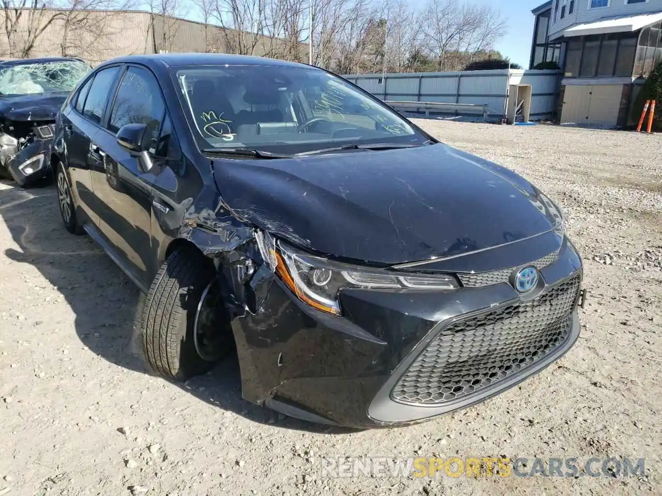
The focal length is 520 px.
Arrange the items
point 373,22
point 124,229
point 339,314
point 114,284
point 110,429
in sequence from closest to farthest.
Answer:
point 339,314
point 110,429
point 124,229
point 114,284
point 373,22

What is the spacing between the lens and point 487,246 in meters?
2.12

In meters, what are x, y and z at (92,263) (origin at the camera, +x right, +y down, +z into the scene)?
(-1.98, 0.13, 4.32)

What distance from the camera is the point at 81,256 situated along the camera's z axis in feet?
14.7

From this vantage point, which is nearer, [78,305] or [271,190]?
[271,190]

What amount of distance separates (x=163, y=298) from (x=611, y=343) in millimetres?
2648

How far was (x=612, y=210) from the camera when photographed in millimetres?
6379

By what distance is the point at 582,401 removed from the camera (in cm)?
266

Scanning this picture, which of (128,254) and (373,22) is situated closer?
(128,254)

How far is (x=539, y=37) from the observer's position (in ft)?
121

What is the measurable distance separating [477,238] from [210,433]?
1479mm

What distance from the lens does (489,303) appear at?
2008mm

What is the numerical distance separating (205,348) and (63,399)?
75 centimetres

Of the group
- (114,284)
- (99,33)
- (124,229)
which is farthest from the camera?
(99,33)

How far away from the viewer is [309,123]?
323 centimetres

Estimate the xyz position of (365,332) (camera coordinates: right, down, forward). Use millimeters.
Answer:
(127, 312, 1923)

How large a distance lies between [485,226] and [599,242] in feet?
11.3

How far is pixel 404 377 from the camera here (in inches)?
77.9

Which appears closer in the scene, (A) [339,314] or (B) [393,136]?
(A) [339,314]

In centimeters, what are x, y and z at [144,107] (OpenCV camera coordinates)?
(-114, -86, 318)

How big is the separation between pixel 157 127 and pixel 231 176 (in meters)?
0.79

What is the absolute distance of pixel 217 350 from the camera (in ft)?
8.82

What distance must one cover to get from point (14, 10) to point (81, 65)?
18995 mm
